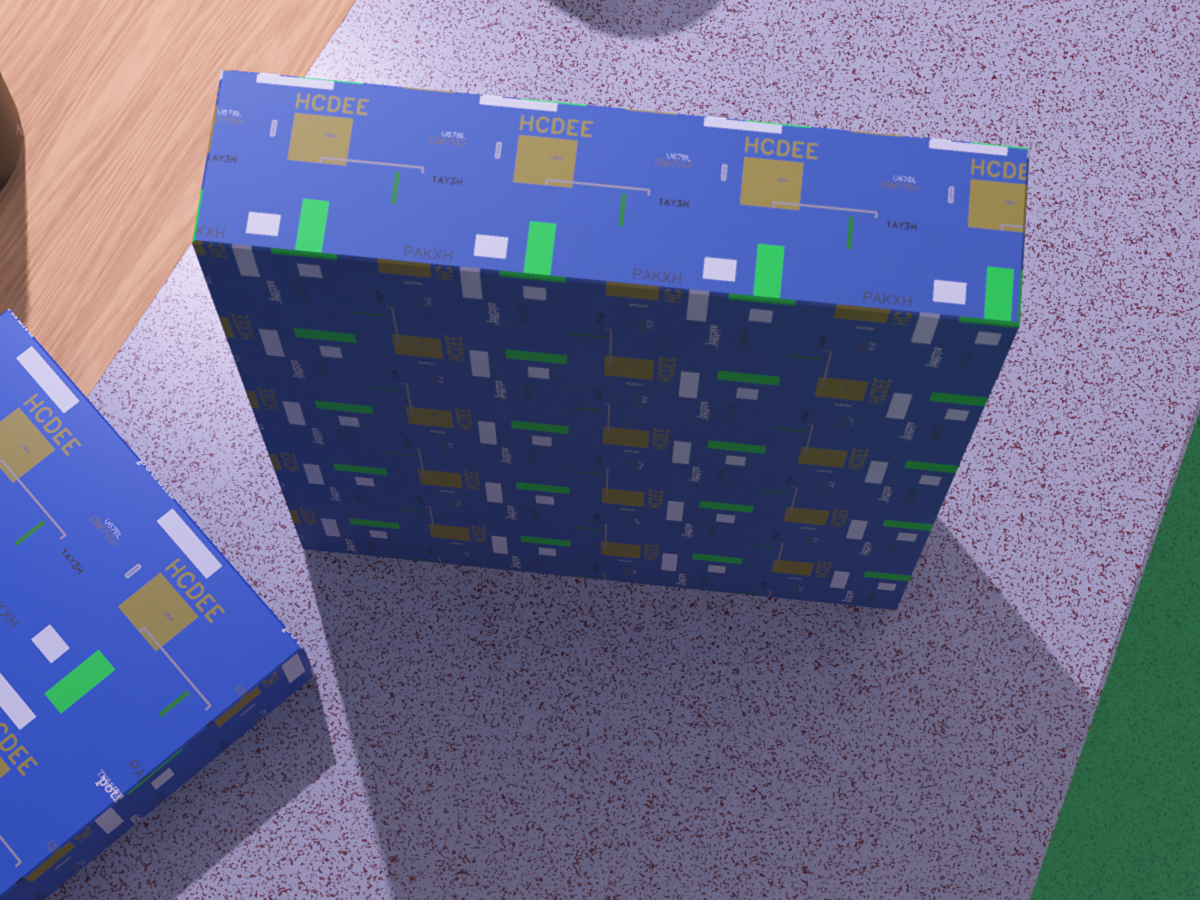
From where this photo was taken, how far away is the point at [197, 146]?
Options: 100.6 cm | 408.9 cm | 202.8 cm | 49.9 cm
100.6 cm
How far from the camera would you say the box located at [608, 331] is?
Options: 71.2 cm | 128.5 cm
71.2 cm
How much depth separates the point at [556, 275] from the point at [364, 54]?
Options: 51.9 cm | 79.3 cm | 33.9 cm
33.9 cm
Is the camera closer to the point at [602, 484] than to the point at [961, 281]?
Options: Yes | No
No
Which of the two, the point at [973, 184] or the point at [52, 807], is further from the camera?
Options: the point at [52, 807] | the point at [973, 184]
the point at [52, 807]
